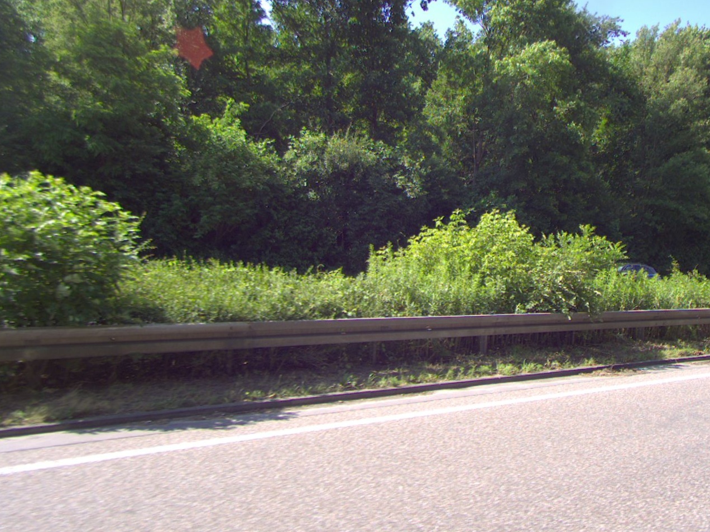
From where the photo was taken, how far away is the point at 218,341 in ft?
20.7

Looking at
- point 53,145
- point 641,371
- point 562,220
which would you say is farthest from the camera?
point 562,220

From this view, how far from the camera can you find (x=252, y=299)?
7.00m

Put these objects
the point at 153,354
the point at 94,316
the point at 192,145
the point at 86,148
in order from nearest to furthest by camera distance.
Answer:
the point at 94,316 < the point at 153,354 < the point at 86,148 < the point at 192,145

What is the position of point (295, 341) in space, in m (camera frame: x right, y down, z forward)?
(-0.72, 0.88, 6.77)

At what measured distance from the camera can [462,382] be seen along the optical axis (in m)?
7.17

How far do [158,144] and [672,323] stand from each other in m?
19.9

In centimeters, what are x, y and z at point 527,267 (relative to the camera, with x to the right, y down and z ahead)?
(300, 3, 936)

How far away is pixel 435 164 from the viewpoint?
29.3m

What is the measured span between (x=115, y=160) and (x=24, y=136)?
3.19 metres

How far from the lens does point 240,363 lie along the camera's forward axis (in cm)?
722

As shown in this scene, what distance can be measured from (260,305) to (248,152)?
18.5 metres

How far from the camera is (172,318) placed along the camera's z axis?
6267 millimetres

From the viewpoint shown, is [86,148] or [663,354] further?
[86,148]

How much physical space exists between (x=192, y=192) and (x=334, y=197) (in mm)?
6292

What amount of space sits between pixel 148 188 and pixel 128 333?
17998mm

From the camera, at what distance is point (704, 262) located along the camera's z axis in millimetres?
39764

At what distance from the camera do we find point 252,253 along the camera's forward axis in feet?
78.7

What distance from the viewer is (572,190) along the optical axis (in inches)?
1417

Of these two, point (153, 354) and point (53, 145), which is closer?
point (153, 354)

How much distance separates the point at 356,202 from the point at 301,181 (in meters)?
3.28

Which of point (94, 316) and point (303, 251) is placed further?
point (303, 251)

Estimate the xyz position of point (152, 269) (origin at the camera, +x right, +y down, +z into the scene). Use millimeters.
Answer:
(-2801, 54, 7817)
